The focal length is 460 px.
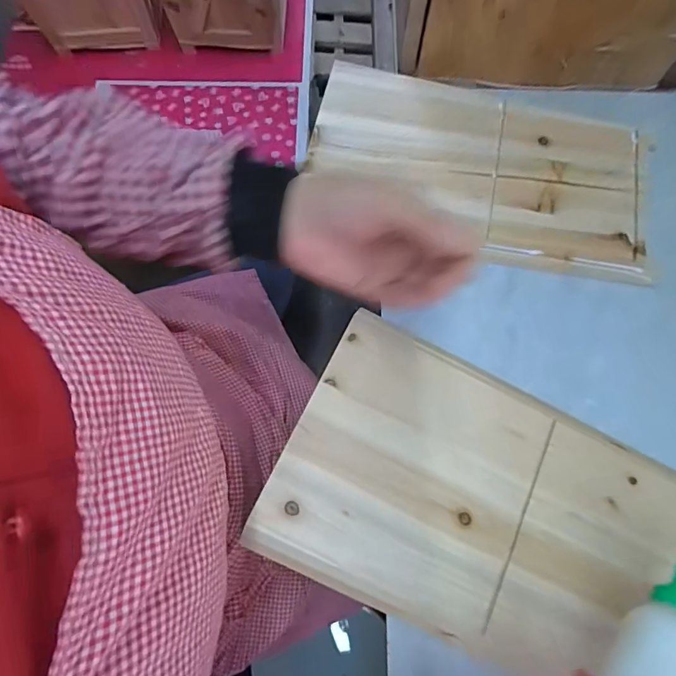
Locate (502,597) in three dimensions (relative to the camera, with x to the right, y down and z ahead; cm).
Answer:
(13.0, 20.5, 36.0)

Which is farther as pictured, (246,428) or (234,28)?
(234,28)

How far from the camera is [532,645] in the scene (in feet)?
1.14

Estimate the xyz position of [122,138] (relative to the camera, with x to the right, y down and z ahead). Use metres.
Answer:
(-0.140, -0.130, 0.297)

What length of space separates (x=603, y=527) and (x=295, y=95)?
0.87m

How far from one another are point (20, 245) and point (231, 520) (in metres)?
0.29

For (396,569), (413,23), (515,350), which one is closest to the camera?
(396,569)

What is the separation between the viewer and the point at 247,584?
17.07 inches

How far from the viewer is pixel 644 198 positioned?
18.90 inches

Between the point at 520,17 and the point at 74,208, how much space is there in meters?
0.47

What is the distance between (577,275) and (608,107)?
0.23 m

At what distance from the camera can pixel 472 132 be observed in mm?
500

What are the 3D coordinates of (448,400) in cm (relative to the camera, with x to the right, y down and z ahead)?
(9.7, 5.5, 40.0)

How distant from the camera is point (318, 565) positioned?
36.6 centimetres

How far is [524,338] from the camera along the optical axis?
45.5 centimetres

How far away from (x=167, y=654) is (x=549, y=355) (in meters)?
0.40

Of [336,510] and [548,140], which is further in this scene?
[548,140]

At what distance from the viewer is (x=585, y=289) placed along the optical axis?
0.46 metres

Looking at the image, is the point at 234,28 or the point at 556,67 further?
the point at 234,28

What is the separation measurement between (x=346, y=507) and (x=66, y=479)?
240mm

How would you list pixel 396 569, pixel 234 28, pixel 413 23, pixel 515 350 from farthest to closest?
pixel 234 28 → pixel 413 23 → pixel 515 350 → pixel 396 569

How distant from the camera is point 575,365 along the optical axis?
1.457 ft

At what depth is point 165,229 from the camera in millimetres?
302
